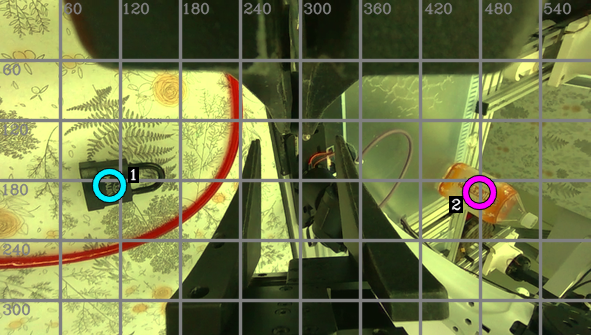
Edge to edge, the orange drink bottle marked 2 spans 9.5 centimeters.
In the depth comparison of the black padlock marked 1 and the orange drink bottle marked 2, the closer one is the black padlock.
